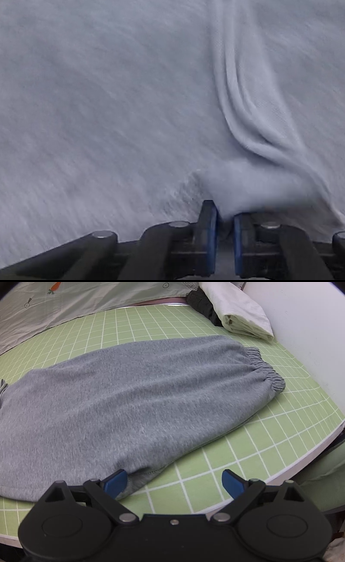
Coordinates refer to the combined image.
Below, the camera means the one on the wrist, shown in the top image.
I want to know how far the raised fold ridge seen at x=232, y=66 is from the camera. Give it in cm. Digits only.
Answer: 20.2
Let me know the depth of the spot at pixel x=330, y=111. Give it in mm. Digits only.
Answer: 216
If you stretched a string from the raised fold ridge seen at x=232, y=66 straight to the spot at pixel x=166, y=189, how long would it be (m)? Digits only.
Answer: 0.081
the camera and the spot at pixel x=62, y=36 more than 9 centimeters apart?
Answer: Yes.
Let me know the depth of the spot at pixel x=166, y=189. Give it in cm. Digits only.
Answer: 17.8
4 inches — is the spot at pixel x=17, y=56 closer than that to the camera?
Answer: No.
